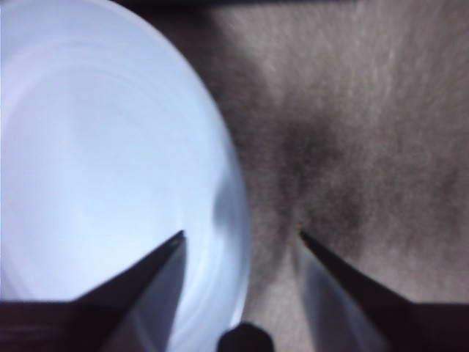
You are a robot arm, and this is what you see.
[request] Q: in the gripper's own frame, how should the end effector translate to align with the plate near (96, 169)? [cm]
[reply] Left 7.4 centimetres, then up 1.4 centimetres.
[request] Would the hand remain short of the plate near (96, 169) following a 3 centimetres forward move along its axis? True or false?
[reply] True.
